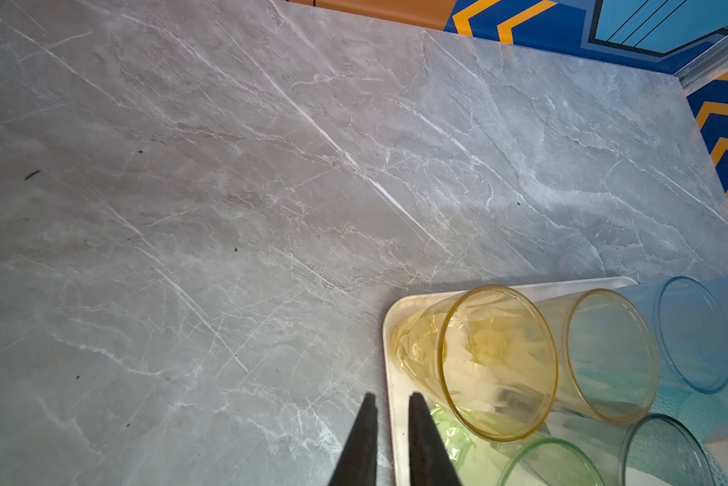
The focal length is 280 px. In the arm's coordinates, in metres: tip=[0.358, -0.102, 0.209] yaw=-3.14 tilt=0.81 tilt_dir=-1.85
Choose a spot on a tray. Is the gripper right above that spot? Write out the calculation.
Tray: at (411, 304)
Going straight down, the gripper lands at: (334, 367)
Offset right in the picture ≈ 0.077 m
Offset up in the picture ≈ 0.058 m
Picture right, in the arm's axes = (cos(yaw), sin(yaw)) = (cos(-3.14), sin(-3.14)) = (-1.000, -0.002)
Picture up, in the arm's axes = (-sin(yaw), cos(yaw)) = (0.002, -1.000)
Move = offset right * picture right + offset up * picture up = 0.077 * (-1.000, -0.002) + 0.058 * (0.002, -1.000) = (-0.077, -0.058) m
New position = tip + move = (0.358, -0.102) + (-0.077, -0.058) = (0.281, -0.160) m
Distance to move = sqrt((-0.077)^2 + (-0.058)^2) = 0.096 m
Lined up (within 0.02 m)? 0.096 >= 0.02, so no
